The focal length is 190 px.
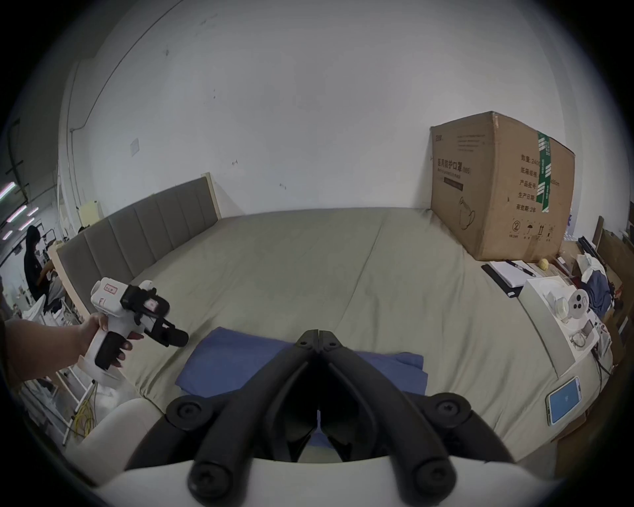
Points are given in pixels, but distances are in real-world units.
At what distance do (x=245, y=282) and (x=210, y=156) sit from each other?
1.163 meters

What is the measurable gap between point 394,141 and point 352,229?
1.980ft

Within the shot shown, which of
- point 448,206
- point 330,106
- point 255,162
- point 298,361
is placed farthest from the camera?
point 255,162

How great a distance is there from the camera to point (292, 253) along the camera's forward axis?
0.671 m

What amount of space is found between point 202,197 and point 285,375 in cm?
142.2

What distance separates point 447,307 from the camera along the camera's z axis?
358 millimetres

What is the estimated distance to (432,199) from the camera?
956mm

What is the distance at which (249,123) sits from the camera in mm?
978

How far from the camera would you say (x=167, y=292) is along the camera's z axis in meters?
0.529

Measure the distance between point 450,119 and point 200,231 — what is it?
68.40 inches

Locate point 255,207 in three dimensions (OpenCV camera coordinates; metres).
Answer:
(-0.438, -0.334, 1.276)

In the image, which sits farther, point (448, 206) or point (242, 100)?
point (242, 100)

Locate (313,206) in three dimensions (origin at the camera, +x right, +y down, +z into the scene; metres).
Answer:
(-0.019, -0.305, 1.182)

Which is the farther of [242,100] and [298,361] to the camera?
[242,100]

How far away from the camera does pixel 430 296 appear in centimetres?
39.9

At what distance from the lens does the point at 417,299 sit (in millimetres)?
398

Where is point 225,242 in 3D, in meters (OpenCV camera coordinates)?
(-0.457, -0.059, 0.871)

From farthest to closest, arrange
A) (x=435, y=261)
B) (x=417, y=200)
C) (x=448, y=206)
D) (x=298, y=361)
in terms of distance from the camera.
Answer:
1. (x=417, y=200)
2. (x=448, y=206)
3. (x=435, y=261)
4. (x=298, y=361)

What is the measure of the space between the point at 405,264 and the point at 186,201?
1.271 metres

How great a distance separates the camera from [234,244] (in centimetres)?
81.9

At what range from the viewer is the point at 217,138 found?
41.82 inches

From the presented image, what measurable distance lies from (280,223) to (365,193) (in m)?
0.533

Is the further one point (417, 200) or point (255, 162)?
point (255, 162)
